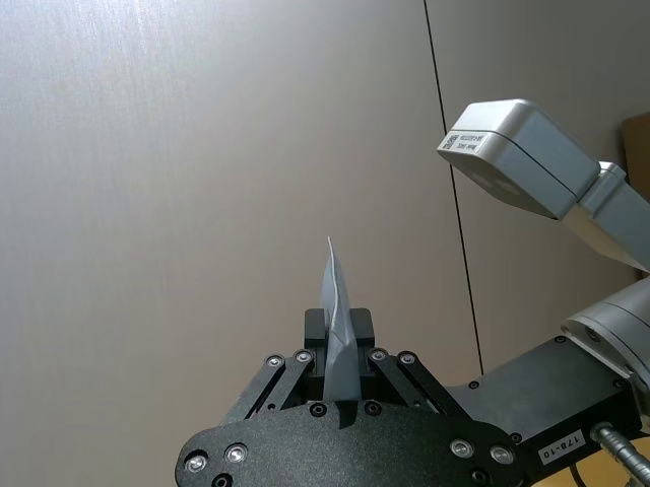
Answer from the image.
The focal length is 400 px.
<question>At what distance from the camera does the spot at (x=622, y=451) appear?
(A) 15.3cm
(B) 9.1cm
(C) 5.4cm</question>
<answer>(A) 15.3cm</answer>
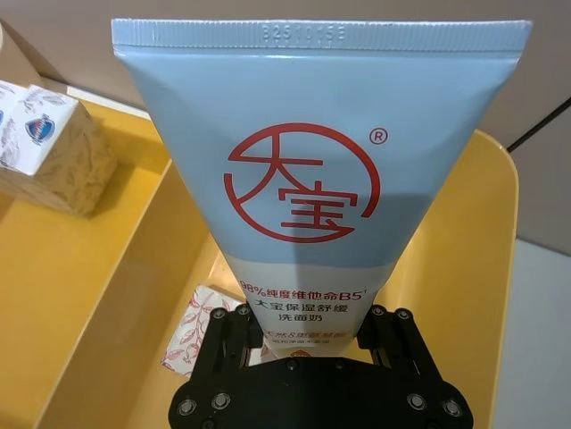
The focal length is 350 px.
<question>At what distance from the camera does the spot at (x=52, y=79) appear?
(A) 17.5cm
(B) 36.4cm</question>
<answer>(B) 36.4cm</answer>
